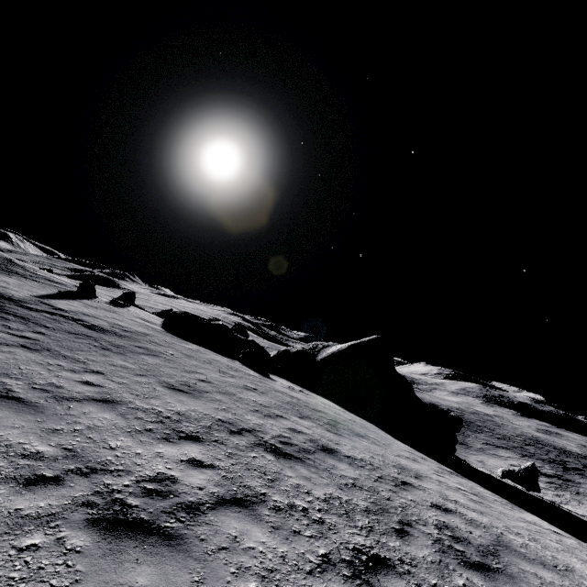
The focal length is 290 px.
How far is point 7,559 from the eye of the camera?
2.81 m

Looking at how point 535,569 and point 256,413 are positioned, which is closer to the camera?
point 535,569

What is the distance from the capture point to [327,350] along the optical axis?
84.5ft

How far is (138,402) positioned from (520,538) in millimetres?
9641

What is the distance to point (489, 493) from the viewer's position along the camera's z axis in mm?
10578

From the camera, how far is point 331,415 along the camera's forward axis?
13562mm

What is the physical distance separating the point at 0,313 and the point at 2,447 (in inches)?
408

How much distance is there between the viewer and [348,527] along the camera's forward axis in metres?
5.02

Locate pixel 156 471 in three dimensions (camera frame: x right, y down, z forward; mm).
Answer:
(-2259, 2939, 4836)

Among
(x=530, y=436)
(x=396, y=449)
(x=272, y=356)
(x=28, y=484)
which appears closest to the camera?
(x=28, y=484)

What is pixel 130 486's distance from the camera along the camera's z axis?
429cm

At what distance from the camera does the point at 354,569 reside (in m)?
4.10

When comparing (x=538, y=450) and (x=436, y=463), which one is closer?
(x=436, y=463)

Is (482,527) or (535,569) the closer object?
(535,569)

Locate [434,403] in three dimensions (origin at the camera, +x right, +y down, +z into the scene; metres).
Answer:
(30.60, 23.82, 63.78)

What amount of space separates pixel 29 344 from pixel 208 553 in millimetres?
9135

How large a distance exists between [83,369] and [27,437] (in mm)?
4186

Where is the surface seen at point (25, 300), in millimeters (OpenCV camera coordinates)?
(-13897, 356, 15203)

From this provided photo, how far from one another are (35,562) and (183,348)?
13.7 meters

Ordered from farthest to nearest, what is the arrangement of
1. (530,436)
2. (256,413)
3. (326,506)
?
(530,436) → (256,413) → (326,506)

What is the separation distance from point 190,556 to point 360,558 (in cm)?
254

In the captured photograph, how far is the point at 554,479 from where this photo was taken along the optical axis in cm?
3766

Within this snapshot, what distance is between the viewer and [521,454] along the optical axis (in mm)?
44656
